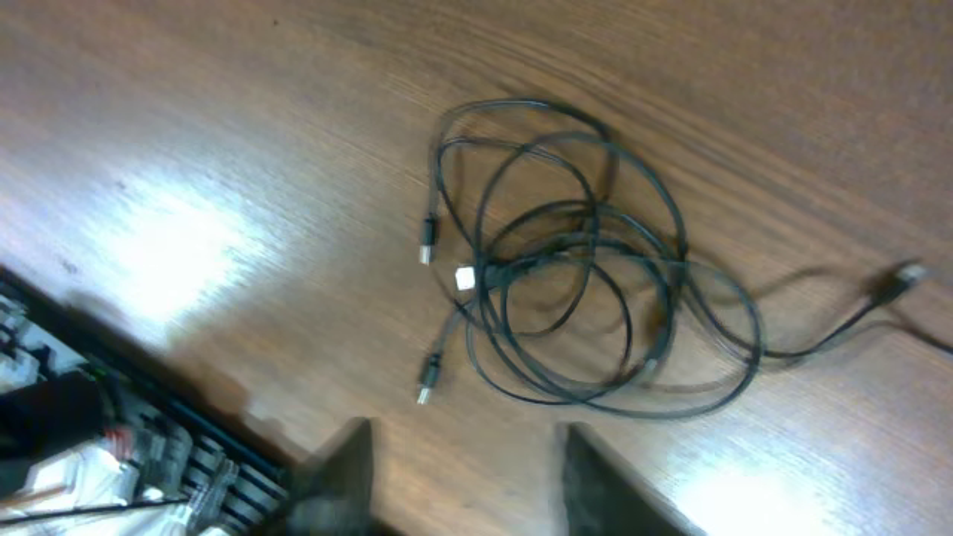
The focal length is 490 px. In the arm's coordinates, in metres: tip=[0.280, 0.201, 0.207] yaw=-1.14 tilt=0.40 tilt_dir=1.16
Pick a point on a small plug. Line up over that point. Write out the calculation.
Small plug: pixel (432, 365)
Where the gripper would land: (567, 277)
Offset right in the image ≈ -0.090 m
Offset up in the image ≈ -0.066 m
Image right, in the arm's axes = (cos(yaw), sin(yaw)) = (cos(-1.14), sin(-1.14)) = (0.418, -0.909)
Image up, in the arm's axes = (-sin(yaw), cos(yaw)) = (0.909, 0.418)
Move = offset right × image right + offset up × image up = -0.090 × (0.418, -0.909) + (-0.066) × (0.909, 0.418) = (-0.098, 0.054) m
Target = tip + move = (0.280, 0.201) + (-0.098, 0.054) = (0.182, 0.255) m
Distance to move = √((-0.098)² + 0.054²) = 0.112 m
Lined up before the move (within 0.02 m)? 0.112 ≥ 0.02, so no
